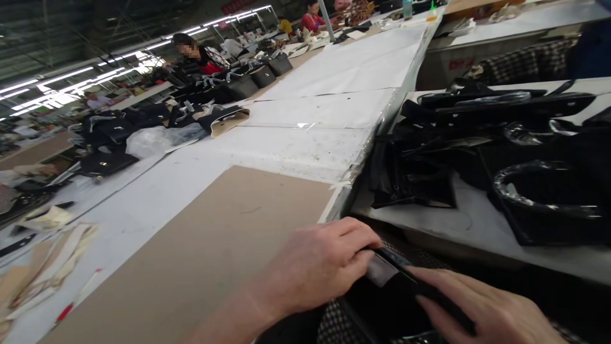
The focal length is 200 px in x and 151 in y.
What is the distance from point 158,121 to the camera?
1.134 meters

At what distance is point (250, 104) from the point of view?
3.825 ft

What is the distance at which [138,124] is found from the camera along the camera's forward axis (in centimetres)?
120.0

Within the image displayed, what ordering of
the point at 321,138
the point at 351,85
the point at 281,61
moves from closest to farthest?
the point at 321,138 < the point at 351,85 < the point at 281,61

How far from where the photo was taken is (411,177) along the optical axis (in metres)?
0.531

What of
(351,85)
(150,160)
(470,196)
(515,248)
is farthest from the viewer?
(150,160)

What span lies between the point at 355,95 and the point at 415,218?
0.676 metres

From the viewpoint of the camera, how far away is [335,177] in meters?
0.494

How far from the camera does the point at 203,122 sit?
984mm

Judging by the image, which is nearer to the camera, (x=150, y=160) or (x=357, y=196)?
(x=357, y=196)

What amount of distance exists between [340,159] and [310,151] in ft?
0.400

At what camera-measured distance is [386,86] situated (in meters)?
0.797

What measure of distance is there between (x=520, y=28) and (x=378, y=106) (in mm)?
1314

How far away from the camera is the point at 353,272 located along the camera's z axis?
0.699 ft

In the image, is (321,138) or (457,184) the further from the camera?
(321,138)

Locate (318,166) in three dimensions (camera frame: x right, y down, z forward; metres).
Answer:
(0.036, -0.024, 0.548)

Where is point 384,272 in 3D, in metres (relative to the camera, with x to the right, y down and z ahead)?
(0.093, 0.151, 0.253)

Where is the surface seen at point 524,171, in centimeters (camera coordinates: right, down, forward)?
(43.6, -0.5, 38.8)

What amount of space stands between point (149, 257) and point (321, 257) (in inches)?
21.81

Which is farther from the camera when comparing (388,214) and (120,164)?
(120,164)

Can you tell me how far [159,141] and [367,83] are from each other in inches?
43.12

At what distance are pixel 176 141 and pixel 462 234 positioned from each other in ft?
4.036

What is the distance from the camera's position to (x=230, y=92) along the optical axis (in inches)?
51.27
